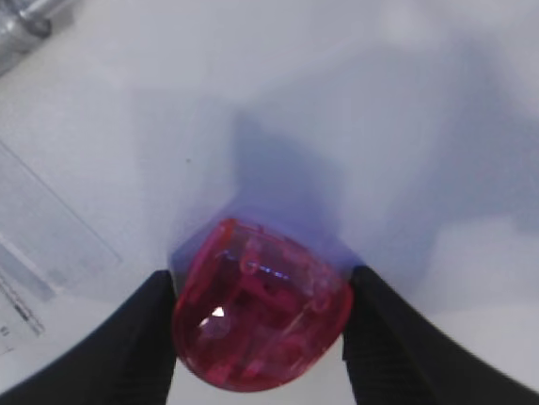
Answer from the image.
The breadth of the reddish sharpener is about 0.036m.
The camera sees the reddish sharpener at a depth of 0.104m.
